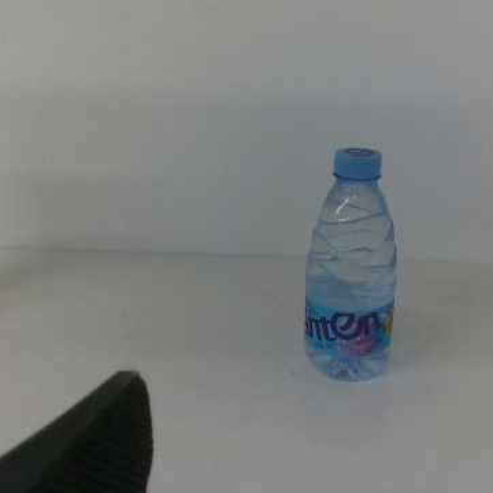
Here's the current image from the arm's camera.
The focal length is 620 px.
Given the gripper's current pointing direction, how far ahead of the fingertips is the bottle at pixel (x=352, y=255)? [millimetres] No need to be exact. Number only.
299
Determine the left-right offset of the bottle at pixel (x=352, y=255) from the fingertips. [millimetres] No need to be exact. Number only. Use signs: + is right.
24
